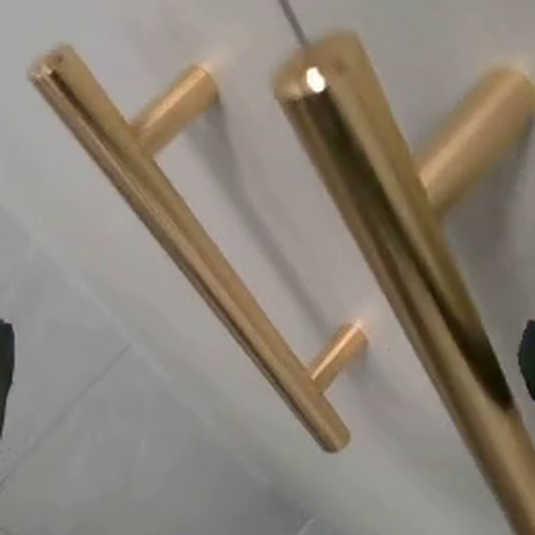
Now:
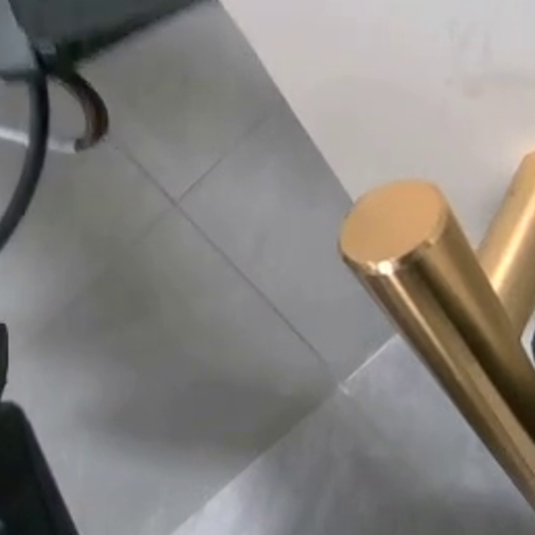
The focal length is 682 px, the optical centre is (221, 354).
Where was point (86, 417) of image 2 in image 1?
out of view
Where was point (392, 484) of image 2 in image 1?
out of view
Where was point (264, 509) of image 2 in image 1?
out of view
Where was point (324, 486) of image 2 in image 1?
out of view
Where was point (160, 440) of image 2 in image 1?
out of view
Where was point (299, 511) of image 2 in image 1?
out of view
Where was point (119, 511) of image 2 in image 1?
out of view
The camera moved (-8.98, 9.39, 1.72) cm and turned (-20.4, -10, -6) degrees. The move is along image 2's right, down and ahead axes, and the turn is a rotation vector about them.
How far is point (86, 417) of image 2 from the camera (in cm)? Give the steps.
Match in image 1: out of view, so can't triangulate
Depth by eye ~ 82.0 cm
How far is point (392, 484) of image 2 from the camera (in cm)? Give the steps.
Match in image 1: out of view, so can't triangulate
Depth by eye ~ 79.5 cm
